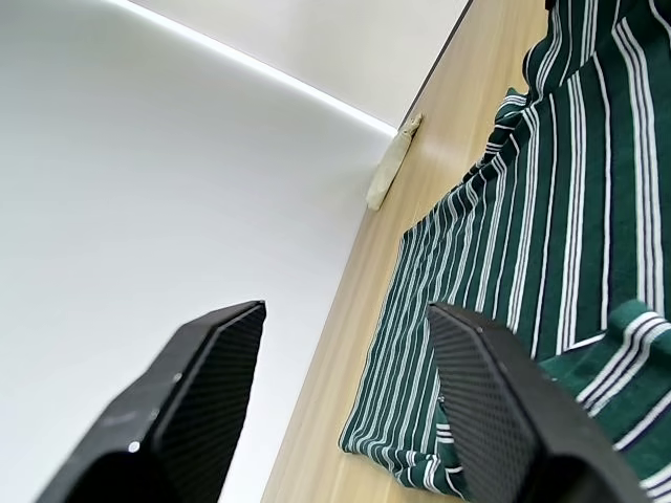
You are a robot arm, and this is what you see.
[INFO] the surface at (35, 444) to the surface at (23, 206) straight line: 0.45 m
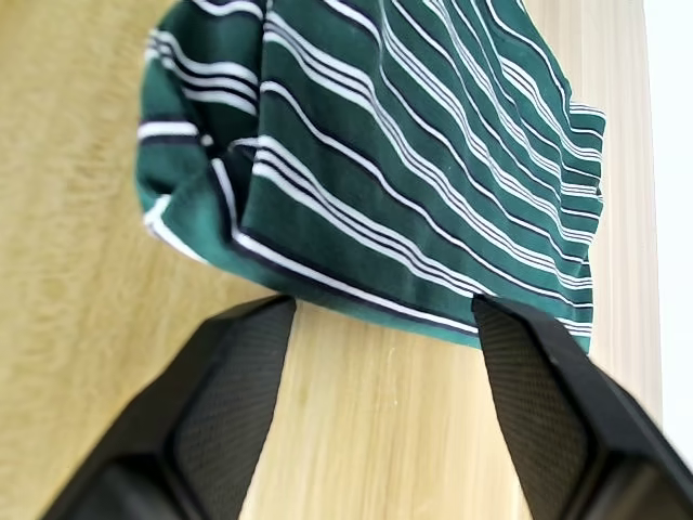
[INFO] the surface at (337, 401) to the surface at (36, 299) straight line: 0.09 m
